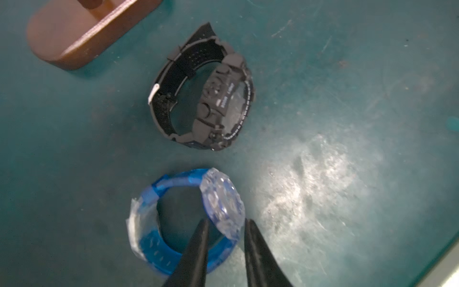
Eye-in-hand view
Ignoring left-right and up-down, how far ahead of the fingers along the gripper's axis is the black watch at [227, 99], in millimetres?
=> 22 mm more.
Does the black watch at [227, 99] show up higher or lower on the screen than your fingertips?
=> The black watch at [227, 99] is higher in the photo.
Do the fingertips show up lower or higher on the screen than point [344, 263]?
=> The fingertips are higher in the photo.
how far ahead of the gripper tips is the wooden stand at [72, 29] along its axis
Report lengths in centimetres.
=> 8.7 cm forward.
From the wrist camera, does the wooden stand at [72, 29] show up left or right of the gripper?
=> left
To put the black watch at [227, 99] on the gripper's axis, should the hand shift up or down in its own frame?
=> You'd move up.
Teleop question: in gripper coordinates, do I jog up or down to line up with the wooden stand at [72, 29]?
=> You'd move up.
